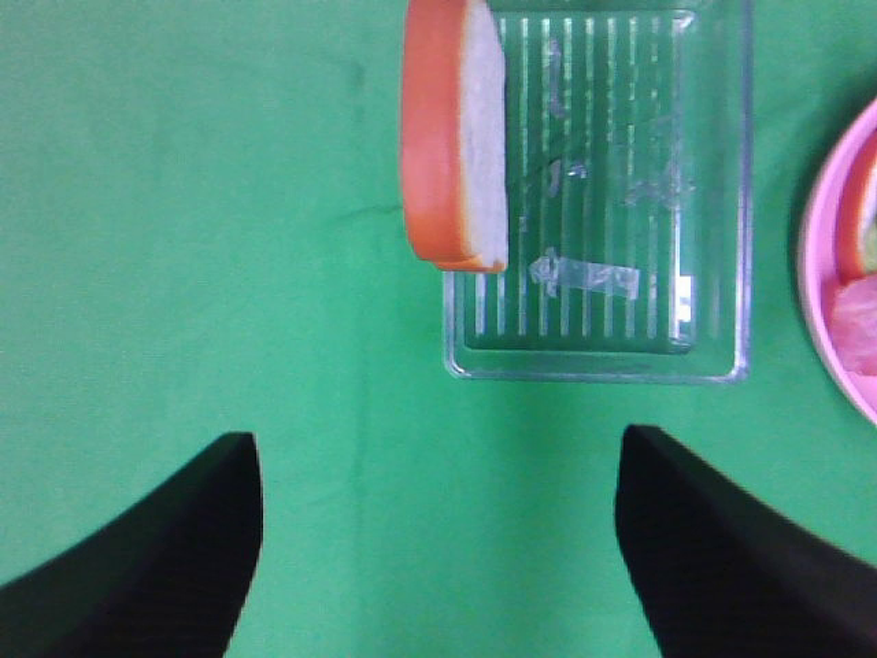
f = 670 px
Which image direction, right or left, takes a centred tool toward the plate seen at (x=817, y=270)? right
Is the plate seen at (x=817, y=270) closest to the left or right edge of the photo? right
